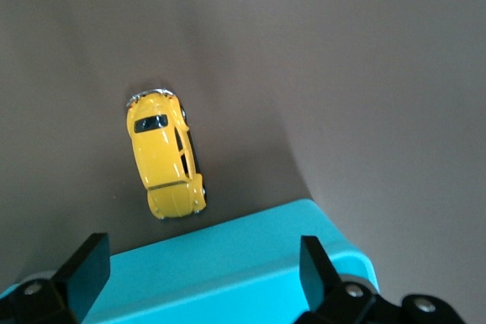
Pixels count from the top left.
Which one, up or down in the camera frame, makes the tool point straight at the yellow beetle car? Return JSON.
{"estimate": "up"}
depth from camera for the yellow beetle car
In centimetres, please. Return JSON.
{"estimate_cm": 23.9}
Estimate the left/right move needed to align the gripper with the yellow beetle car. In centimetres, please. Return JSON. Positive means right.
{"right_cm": -4.0}
